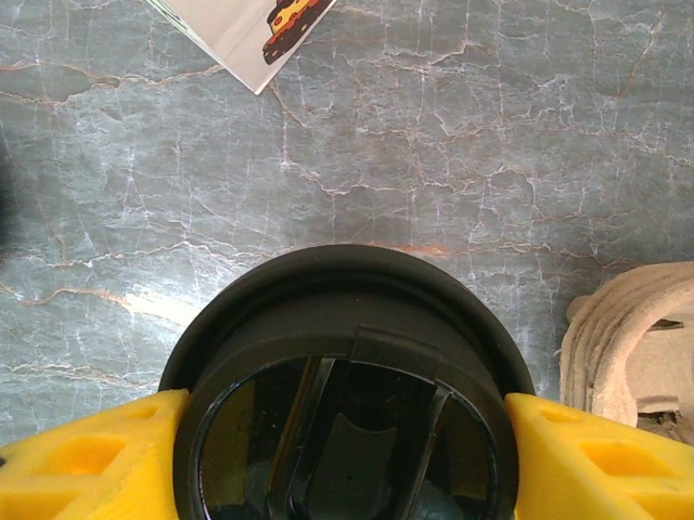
Depth-wise, the surface at (352, 24) or the surface at (65, 438): which comes first? Answer: the surface at (65, 438)
Work out how far the surface at (334, 499) is from the camera's viewpoint. Use cm. Write numbers in words. Answer: eight centimetres
How far would I have to move to get from the takeout coffee at (344, 325) to the surface at (65, 438) in a straight line (cm)? Write numbers in words. Answer: five centimetres
Distance of the takeout coffee at (344, 325) from the lens (cm)? Write numbers in words. Answer: seven centimetres
How far from the camera would you say the surface at (414, 203) is (cm)? Write numbers in words. Answer: twenty centimetres
Check whether the distance from the camera to the surface at (549, 148) exceeds 40 centimetres. Yes or no? Answer: no
I'd like the distance from the camera to the surface at (179, 157). Use cm. Write numbers in words. Answer: twenty centimetres
